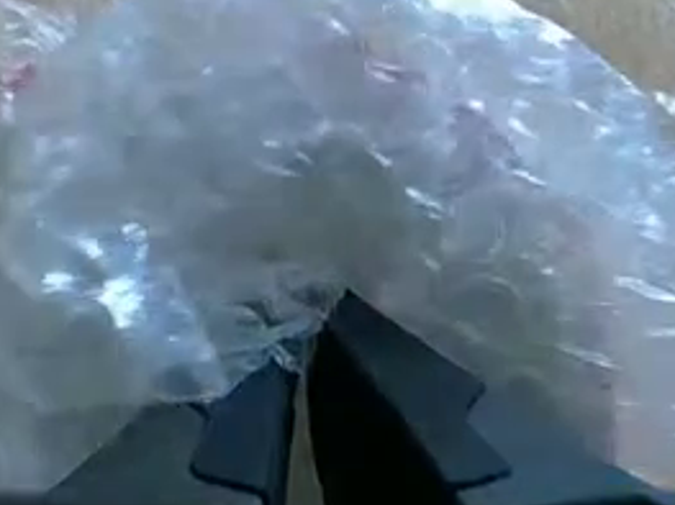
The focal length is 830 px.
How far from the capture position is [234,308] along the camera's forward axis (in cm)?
9.1

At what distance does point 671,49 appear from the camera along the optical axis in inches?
8.40

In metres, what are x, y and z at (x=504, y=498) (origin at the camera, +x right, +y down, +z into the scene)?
(0.011, 0.017, 0.060)

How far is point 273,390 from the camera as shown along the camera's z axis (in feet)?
0.251

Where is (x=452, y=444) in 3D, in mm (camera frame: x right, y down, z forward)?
(9, 15, 67)

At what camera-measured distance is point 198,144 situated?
95 millimetres

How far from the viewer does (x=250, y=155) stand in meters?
0.095

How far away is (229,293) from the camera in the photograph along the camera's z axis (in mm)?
92

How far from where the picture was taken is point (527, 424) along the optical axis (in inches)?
2.83

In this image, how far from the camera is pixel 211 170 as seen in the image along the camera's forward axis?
0.094m

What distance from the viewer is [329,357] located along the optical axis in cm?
9.0

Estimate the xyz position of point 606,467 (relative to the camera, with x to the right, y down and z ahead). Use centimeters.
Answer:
(2.0, 1.6, 6.6)
